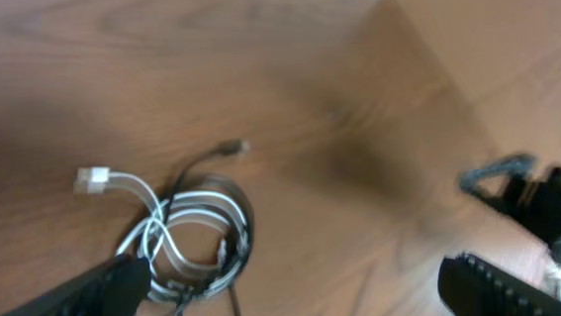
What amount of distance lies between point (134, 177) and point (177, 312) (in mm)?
140

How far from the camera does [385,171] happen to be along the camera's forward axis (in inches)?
21.41

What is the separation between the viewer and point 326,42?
24.94 inches

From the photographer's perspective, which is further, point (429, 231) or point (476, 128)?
point (476, 128)

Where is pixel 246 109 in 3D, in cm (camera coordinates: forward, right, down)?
(45.6, -4.7, -6.8)

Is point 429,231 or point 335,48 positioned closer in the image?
point 429,231

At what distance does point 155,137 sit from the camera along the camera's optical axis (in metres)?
0.372

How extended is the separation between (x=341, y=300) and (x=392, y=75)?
0.508 metres

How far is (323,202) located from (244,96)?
187 mm

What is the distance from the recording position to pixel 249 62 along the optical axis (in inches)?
19.68

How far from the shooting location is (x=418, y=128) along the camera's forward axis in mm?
662

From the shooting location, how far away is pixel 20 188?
289 millimetres

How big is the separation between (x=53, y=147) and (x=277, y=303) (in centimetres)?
27.5

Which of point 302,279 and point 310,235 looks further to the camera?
point 310,235

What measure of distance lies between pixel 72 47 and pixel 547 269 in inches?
37.55

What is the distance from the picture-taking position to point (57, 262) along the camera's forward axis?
27.9 cm

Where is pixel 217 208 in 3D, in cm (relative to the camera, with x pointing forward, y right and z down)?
(36.9, -7.1, 5.7)

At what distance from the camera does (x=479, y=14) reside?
0.763 metres

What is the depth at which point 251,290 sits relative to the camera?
34.6cm

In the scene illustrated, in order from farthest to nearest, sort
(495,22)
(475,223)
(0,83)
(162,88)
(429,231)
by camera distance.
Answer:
(495,22)
(475,223)
(429,231)
(162,88)
(0,83)

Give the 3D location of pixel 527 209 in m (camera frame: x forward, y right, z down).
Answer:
(0.291, 0.235, 0.049)

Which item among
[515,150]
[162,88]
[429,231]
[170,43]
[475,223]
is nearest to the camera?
[162,88]

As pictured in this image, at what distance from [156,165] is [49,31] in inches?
7.56
